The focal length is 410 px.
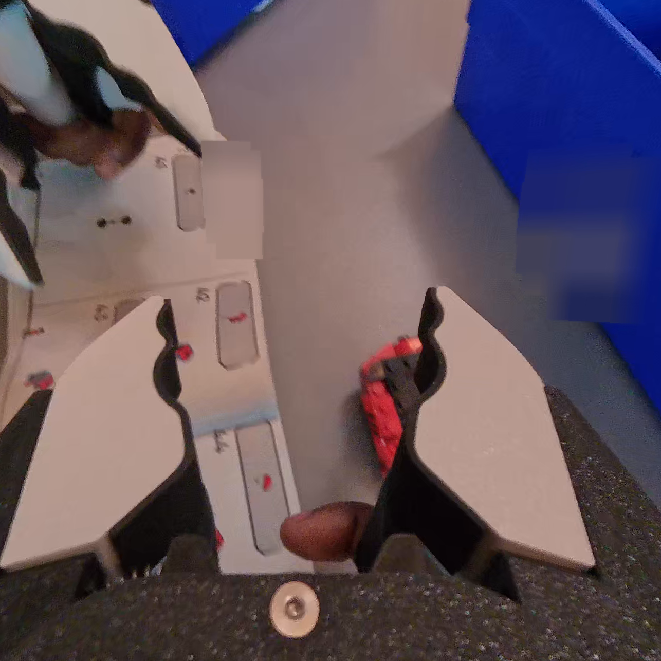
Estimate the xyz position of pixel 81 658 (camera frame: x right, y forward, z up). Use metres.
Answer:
(-0.028, 0.044, -0.036)

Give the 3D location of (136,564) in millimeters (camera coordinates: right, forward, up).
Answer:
(-32, 65, -38)

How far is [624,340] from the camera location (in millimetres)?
207

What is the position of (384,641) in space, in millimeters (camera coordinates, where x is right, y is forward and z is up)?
(6, 48, -35)

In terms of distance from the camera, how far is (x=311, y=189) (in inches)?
9.82

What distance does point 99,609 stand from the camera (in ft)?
0.16

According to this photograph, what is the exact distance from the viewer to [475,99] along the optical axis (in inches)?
10.06

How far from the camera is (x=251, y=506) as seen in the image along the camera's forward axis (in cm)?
17.9

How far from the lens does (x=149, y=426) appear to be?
0.08 metres

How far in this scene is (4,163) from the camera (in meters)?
0.17

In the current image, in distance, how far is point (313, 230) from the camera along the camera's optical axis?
23.9 centimetres

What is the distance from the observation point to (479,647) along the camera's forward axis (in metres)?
0.05
